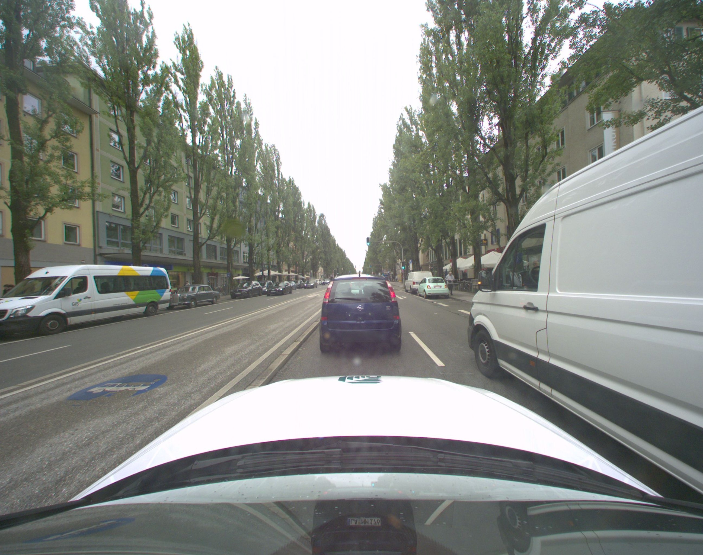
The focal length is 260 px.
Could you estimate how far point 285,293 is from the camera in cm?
2819

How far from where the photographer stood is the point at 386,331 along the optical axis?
503 cm

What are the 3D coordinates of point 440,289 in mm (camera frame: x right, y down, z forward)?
(5631, 865, 17656)

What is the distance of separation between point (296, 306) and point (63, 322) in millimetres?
8575

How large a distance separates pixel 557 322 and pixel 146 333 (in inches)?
418

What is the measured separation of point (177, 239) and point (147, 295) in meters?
23.2

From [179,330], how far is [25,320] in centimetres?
484

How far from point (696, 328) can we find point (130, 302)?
16.6m

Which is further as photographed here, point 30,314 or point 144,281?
point 144,281

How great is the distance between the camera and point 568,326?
91.7 inches

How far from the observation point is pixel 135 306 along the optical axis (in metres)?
12.6

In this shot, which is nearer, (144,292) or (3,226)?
(144,292)

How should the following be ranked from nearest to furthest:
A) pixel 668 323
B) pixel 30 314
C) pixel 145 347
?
pixel 668 323
pixel 145 347
pixel 30 314

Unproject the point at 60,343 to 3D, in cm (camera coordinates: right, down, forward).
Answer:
(-847, 191, 753)

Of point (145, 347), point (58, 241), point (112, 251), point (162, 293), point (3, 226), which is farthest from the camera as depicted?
point (112, 251)

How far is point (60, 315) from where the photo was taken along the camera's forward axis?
31.3ft

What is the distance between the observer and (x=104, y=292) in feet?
36.7

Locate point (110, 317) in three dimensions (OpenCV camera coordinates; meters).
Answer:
(-10.64, 1.77, 11.39)

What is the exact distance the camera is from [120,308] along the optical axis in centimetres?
1180

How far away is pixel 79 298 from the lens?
1014 cm

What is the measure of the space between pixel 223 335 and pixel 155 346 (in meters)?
1.38

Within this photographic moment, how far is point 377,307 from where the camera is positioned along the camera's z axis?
505cm

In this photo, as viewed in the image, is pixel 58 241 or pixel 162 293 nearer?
pixel 162 293
